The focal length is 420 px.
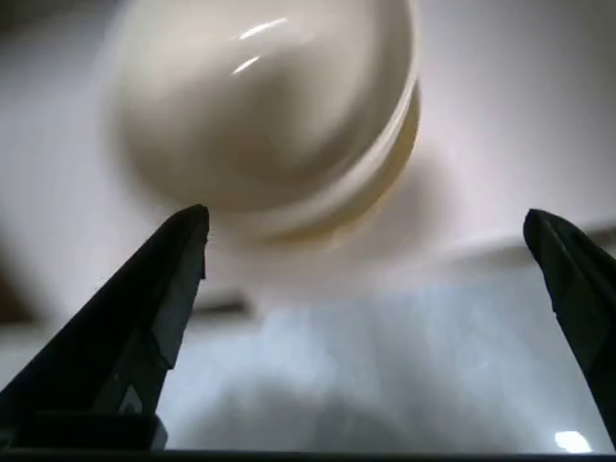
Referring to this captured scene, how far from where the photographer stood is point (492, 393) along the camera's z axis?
1.848ft

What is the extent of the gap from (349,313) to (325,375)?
100 millimetres

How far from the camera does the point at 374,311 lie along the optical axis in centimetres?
62.5

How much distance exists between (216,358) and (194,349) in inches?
1.64

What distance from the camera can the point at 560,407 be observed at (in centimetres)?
53.6

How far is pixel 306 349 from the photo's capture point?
0.650 metres

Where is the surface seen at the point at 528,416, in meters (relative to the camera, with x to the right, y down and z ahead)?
(0.297, 0.251, 0.547)

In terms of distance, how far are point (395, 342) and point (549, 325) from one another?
211mm

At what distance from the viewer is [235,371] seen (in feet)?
2.230

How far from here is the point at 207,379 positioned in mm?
692

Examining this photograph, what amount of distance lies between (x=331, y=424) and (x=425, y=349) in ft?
0.589

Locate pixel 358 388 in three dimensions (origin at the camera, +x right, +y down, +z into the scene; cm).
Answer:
(7.5, 23.2, 61.9)

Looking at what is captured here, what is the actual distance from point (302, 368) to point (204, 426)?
7.47 inches

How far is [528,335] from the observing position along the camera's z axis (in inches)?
21.89

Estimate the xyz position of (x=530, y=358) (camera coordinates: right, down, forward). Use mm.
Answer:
(303, 174, 553)

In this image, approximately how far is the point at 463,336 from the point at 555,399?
0.140 m

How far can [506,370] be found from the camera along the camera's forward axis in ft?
1.840

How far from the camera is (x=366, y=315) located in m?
0.629
